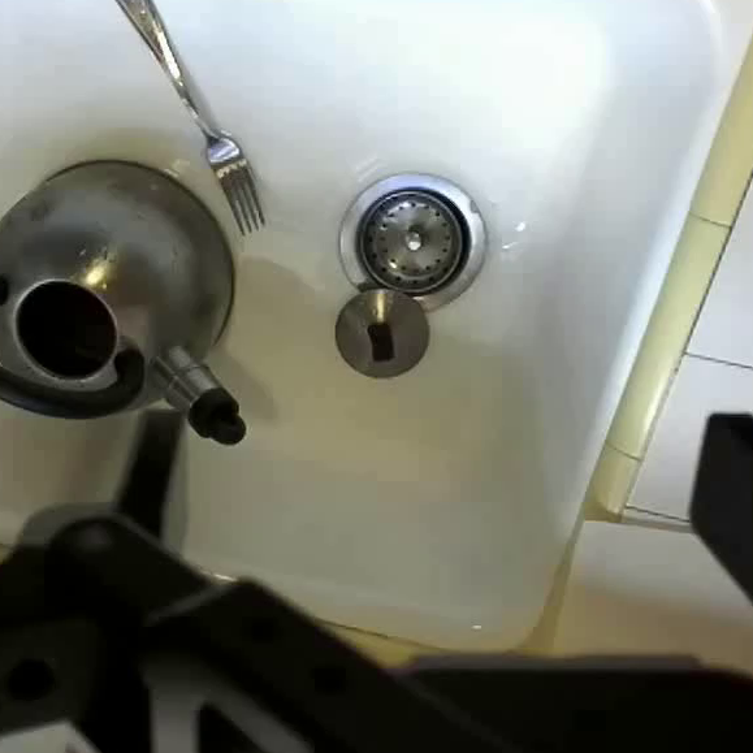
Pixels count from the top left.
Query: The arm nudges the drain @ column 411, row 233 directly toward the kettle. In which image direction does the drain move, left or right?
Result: left
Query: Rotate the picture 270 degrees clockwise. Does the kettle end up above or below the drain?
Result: below
